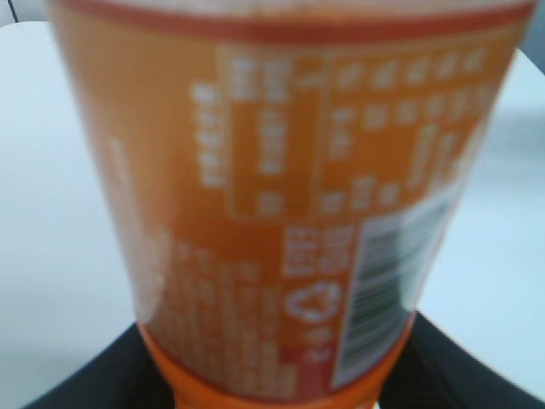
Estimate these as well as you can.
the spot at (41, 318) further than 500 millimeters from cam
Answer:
no
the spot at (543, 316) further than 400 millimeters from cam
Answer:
no
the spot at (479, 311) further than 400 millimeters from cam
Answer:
no
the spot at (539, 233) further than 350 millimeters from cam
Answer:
no
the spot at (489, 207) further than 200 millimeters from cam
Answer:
yes
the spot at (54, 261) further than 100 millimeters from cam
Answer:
yes
